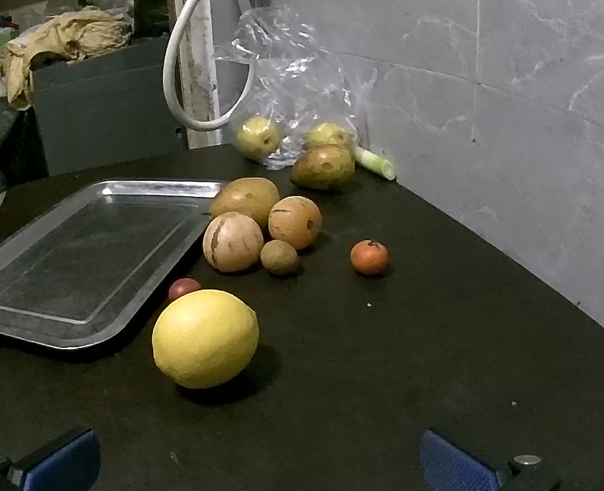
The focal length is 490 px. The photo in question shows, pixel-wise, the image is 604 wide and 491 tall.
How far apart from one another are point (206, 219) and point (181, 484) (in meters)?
0.29

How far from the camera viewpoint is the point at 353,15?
599 mm

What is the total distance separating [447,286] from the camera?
38.6 cm

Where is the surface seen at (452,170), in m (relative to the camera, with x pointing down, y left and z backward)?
(-0.080, -0.156, -0.496)

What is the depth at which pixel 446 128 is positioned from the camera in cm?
48.9

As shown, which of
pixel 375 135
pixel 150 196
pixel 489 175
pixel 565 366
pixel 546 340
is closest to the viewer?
pixel 565 366

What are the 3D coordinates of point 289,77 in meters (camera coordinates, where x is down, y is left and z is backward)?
(-0.214, 0.014, -0.606)

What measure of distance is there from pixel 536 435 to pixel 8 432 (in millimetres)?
311

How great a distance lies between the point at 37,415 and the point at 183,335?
110 mm

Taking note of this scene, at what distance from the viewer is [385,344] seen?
1.049 feet

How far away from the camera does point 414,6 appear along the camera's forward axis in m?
0.48

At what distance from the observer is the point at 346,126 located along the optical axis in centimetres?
62.6

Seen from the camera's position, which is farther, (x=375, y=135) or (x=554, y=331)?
(x=375, y=135)

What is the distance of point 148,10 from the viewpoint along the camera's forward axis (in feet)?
4.98

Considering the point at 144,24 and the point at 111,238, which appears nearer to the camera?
the point at 111,238

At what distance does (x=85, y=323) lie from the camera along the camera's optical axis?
0.34 m

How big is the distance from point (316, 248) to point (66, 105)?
1.05 metres
